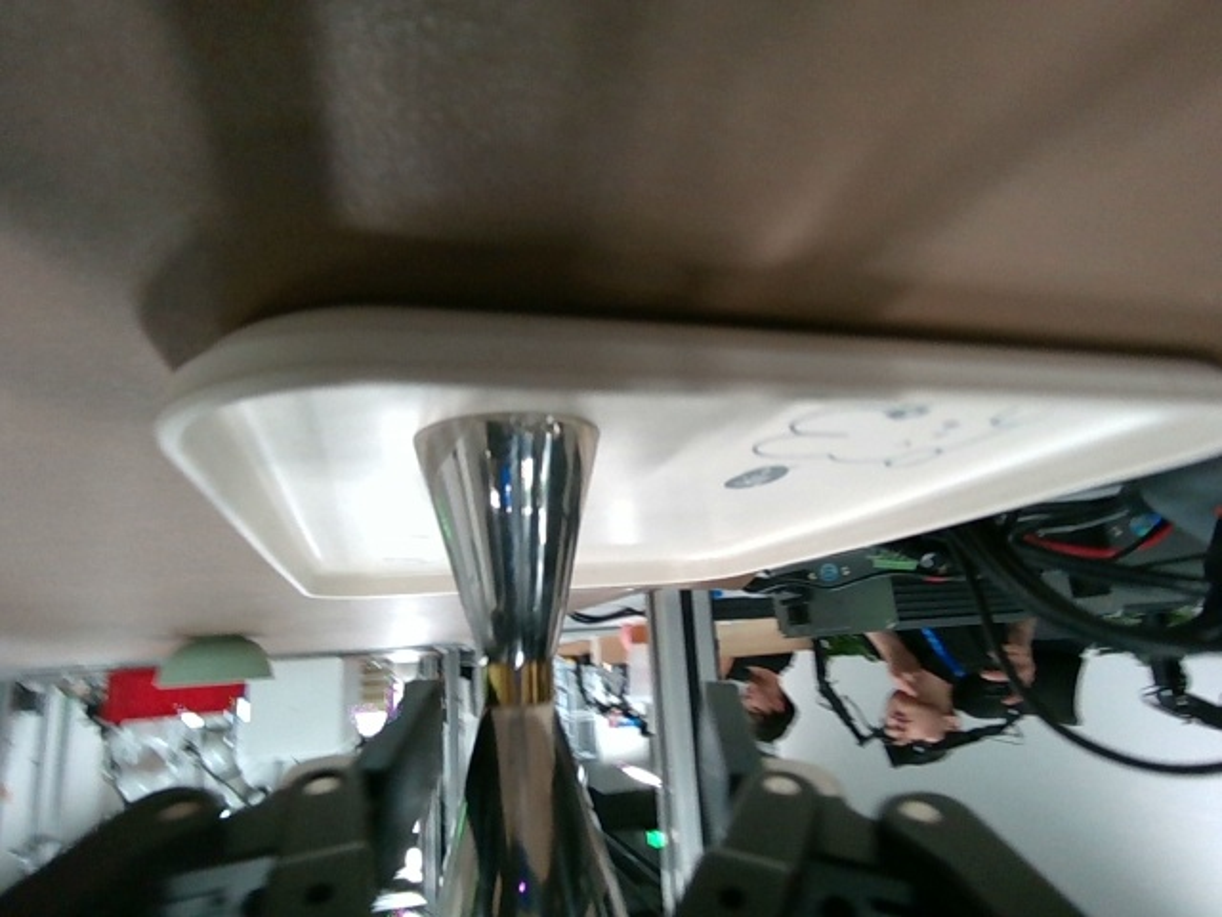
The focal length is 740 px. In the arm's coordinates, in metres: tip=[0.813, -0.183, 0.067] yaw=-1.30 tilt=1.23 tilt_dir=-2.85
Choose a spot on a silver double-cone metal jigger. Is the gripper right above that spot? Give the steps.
Silver double-cone metal jigger: pixel (506, 476)
Going straight down, the gripper lands at: (548, 449)
Offset right in the picture: about -0.007 m
Offset up in the picture: about 0.032 m, ignoring height (the point only appears below the landing spot because of the viewpoint)
Picture right, in the arm's axes = (cos(yaw), sin(yaw)) = (cos(-1.30), sin(-1.30)) = (0.267, -0.964)
Picture up, in the arm's axes = (-sin(yaw), cos(yaw)) = (0.964, 0.267)
Move = offset right * picture right + offset up * picture up = -0.007 * (0.267, -0.964) + 0.032 * (0.964, 0.267) = (0.029, 0.015) m
Target = tip + move = (0.813, -0.183) + (0.029, 0.015) = (0.842, -0.168) m
Distance to move = sqrt(0.029^2 + 0.015^2) = 0.033 m
Lined up (within 0.02 m)? 0.033 >= 0.02, so no
